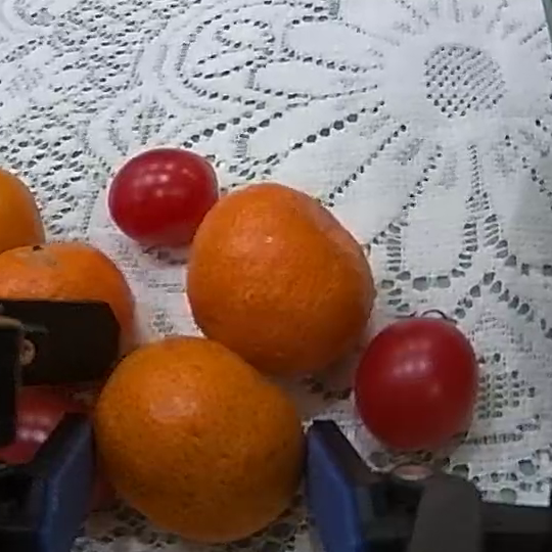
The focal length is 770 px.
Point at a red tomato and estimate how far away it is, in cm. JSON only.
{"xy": [415, 376], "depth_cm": 16.2}
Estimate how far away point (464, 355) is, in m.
0.164
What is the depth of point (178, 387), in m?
0.154
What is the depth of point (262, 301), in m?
0.169
